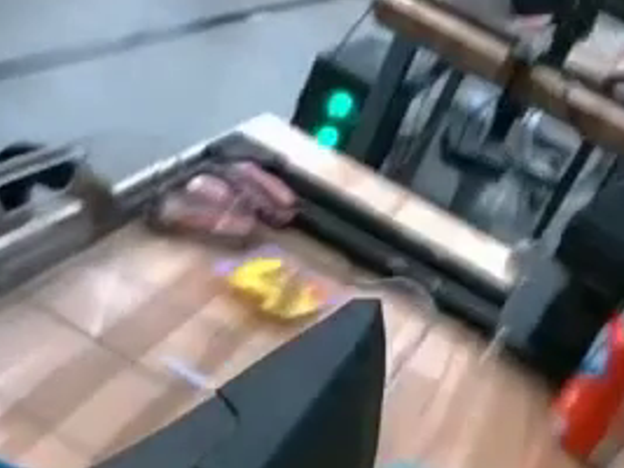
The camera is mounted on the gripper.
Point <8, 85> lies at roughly 2.6m from the camera.
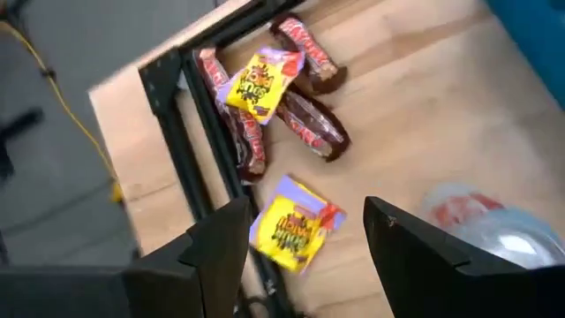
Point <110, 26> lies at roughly 1.4m from the camera.
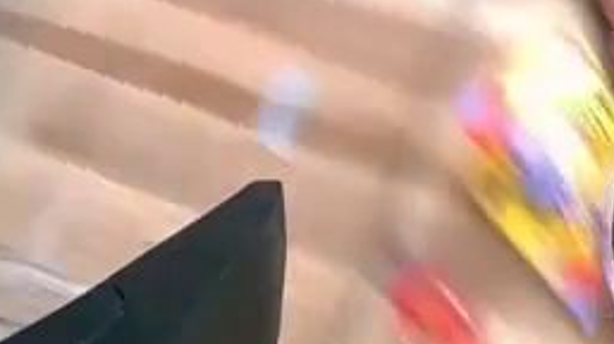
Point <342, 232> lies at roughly 0.3m from the camera.
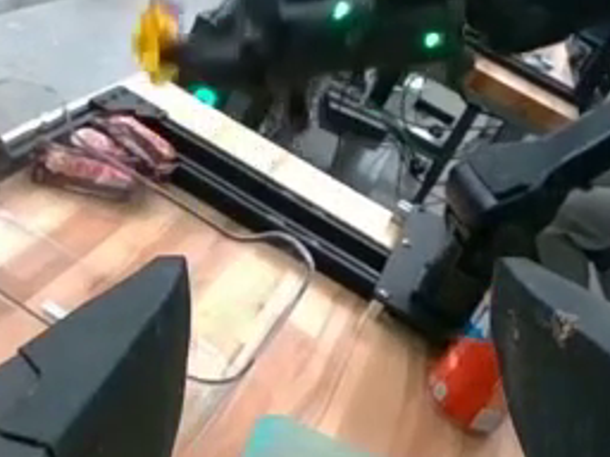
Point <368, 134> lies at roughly 2.8m from the camera.
